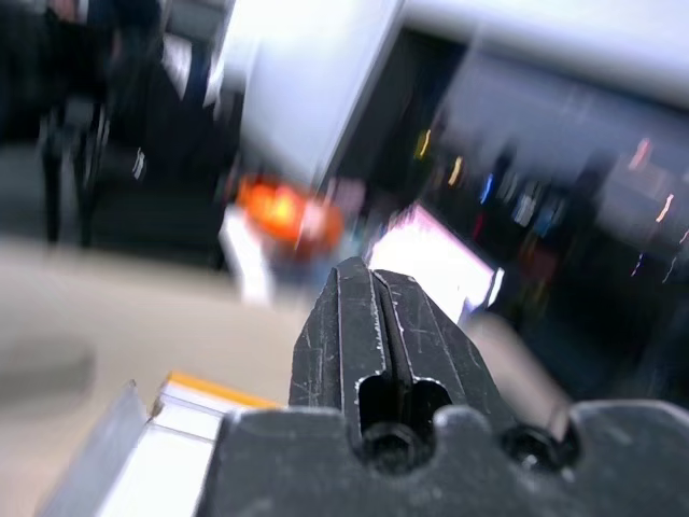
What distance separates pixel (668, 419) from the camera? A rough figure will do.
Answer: Roughly 5 centimeters from the viewpoint.
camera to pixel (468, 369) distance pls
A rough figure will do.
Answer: Roughly 7 centimeters from the viewpoint.
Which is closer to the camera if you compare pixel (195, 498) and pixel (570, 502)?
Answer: Pixel (570, 502) sits closer.
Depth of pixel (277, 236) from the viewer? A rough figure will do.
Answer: Approximately 100 centimeters.
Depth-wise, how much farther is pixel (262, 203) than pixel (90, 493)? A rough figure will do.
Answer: About 75 centimeters.
